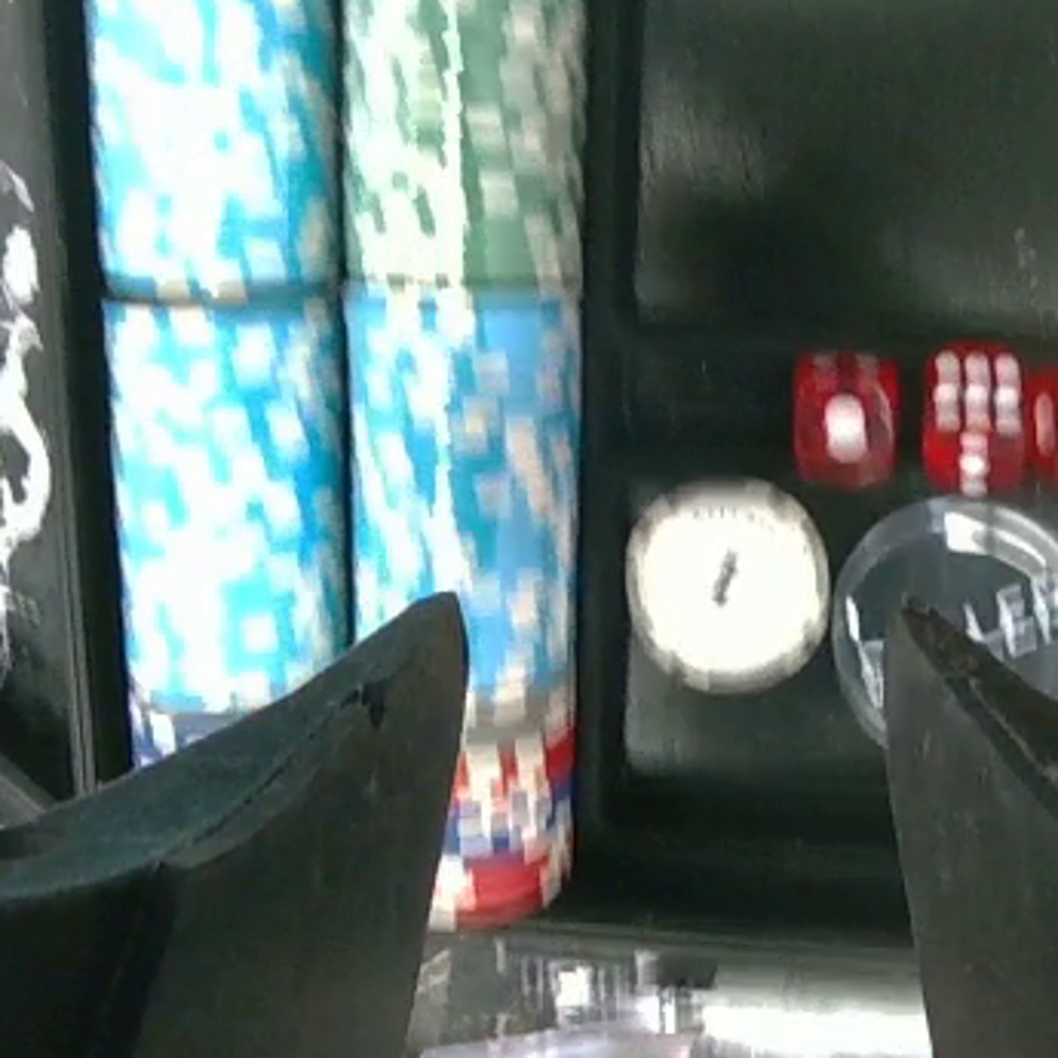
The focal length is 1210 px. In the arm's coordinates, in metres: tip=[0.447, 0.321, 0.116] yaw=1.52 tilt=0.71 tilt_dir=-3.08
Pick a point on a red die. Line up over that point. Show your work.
Red die: at (847, 394)
Spot straight below the gripper: (715, 502)
Gap right in the image ≈ 0.024 m
Gap up in the image ≈ 0.023 m
Image right, in the arm's axes = (cos(yaw), sin(yaw)) = (cos(1.52), sin(1.52)) = (0.051, 0.999)
Image up, in the arm's axes = (-sin(yaw), cos(yaw)) = (-0.999, 0.051)
Move = gap right × image right + gap up × image up = 0.024 × (0.051, 0.999) + 0.023 × (-0.999, 0.051) = (-0.022, 0.025) m
Target = tip + move = (0.447, 0.321) + (-0.022, 0.025) = (0.425, 0.346) m
Length of the move = √((-0.022)² + 0.025²) = 0.033 m
Lined up before moving (within 0.02 m)? 0.033 ≥ 0.02, so no
